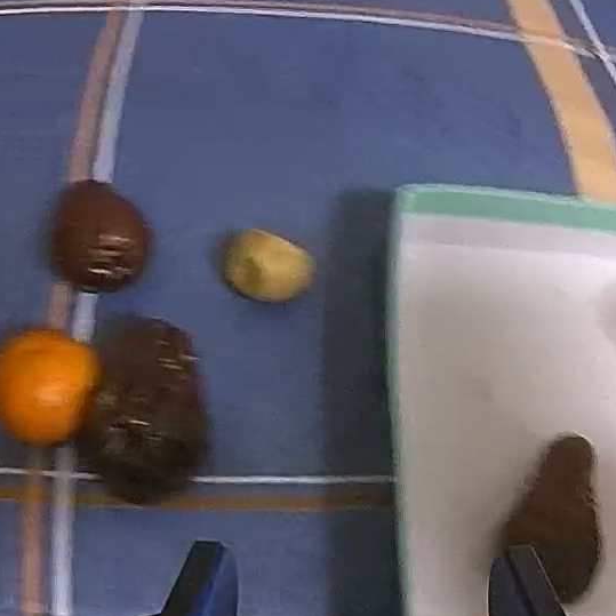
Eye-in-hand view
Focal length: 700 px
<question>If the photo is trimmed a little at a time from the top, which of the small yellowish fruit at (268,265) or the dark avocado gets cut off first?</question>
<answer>The small yellowish fruit</answer>
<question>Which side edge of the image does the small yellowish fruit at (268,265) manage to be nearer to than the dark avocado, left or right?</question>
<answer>Left</answer>
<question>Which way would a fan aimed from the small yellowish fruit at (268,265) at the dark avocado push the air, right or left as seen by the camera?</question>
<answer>Right</answer>
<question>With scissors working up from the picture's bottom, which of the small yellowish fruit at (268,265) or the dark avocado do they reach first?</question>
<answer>The dark avocado</answer>
